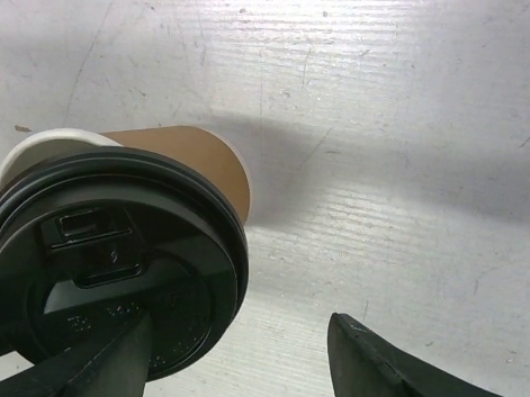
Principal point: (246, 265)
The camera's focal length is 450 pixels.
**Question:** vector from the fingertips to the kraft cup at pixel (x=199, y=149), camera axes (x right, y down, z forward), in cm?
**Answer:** (-1.7, -6.9, 4.1)

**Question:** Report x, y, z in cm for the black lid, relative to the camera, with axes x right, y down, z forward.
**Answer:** (-4.1, -0.9, 12.7)

